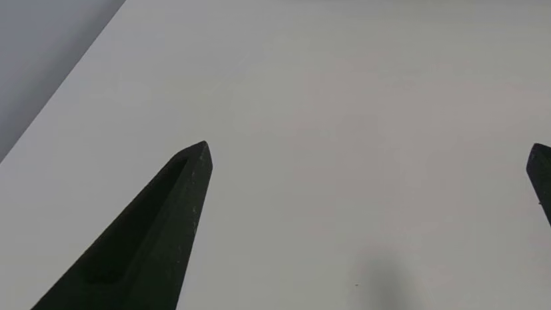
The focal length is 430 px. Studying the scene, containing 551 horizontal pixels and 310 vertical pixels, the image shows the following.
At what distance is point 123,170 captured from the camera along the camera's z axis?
283mm

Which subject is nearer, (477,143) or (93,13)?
(477,143)

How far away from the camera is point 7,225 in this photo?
0.875ft

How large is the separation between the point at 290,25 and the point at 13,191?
0.243m

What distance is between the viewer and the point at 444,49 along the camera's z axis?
1.041ft

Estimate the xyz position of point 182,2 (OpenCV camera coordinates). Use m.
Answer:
(-0.093, -0.156, 0.458)

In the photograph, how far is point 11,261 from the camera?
24.5 cm

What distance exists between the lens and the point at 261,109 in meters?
0.303

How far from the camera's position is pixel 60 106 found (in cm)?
35.2

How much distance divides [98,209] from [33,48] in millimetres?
189

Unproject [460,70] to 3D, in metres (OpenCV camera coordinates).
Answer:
(0.133, -0.061, 0.296)

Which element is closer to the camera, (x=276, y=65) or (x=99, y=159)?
(x=99, y=159)

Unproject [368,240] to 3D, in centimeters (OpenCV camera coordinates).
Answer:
(4.6, 4.2, 20.9)

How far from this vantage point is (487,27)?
330mm

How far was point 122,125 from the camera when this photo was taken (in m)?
0.319

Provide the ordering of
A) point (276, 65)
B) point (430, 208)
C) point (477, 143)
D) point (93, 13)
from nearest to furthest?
1. point (430, 208)
2. point (477, 143)
3. point (276, 65)
4. point (93, 13)

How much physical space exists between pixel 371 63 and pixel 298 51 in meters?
0.063

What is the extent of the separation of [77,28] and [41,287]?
28.4cm

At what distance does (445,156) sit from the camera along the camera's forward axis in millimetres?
239

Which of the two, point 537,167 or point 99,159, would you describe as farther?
point 99,159

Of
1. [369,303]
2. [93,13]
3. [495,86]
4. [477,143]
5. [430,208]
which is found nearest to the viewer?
[369,303]

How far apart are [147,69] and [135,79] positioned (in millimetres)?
14

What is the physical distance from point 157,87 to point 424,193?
0.222 meters
